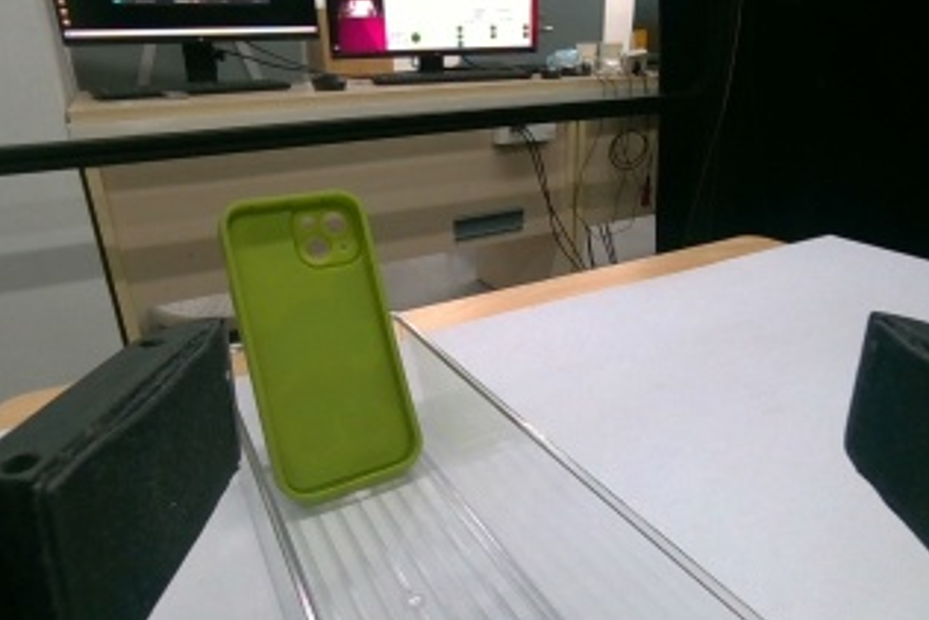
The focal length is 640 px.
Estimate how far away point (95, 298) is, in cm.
129.8
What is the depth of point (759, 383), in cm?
41.9
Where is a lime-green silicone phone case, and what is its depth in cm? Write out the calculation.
Location: (298, 248)
Opposite edges: (283, 198), (356, 489)
Size in pixels = √((356 - 283)² + (489 - 198)²) = 300 px
Physical size ≈ 15.5 cm
Depth = focal length × physical size / size in pixels = 640 × 15.5 / 300 = 33.1 cm
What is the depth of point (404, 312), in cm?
59.8
